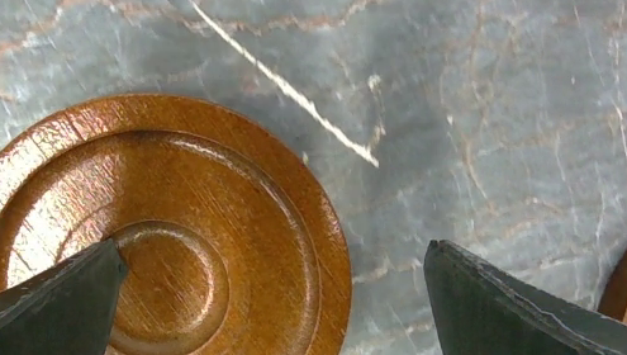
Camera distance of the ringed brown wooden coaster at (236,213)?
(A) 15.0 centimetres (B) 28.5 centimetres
A
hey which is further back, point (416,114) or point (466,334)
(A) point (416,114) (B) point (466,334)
A
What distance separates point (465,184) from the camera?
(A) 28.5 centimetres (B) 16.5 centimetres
B
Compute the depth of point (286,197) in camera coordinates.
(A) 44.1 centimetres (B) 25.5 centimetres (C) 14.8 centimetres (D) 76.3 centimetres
C
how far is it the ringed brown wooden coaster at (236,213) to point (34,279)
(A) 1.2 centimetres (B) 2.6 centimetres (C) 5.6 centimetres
C
